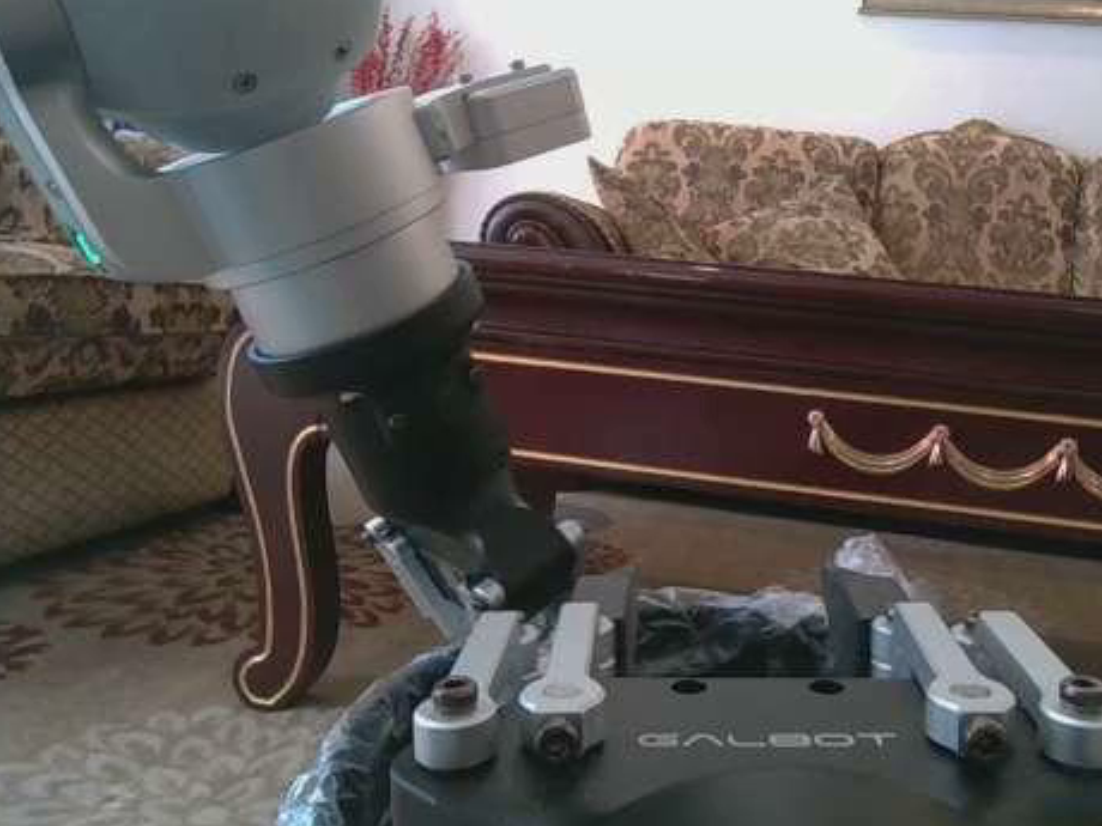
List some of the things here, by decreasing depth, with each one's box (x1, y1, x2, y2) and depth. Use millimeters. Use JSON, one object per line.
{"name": "red flower", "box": [350, 10, 465, 96], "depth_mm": 3001}
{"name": "patterned cushion", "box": [618, 122, 879, 235], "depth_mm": 2617}
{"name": "patterned cushion", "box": [874, 120, 1078, 294], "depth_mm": 2502}
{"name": "patterned cushion", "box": [707, 180, 901, 278], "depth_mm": 2399}
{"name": "patterned cushion", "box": [589, 158, 716, 263], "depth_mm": 2212}

